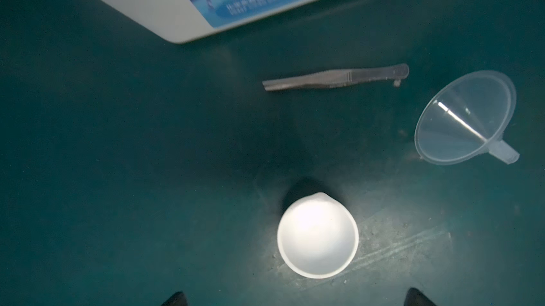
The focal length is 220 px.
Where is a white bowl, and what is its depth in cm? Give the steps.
Position in the image: (318, 230)
Endpoints: (288, 208), (346, 266)
Span in the image = sqrt((346 - 288)^2 + (266 - 208)^2) = 82 px
Actual span ≈ 6.6 cm
Depth = focal length * actual span / span in the image = 220 * 6.6 / 82 = 17.7 cm
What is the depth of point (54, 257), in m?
0.212
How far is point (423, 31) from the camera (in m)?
0.171
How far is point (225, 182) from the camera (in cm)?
19.5
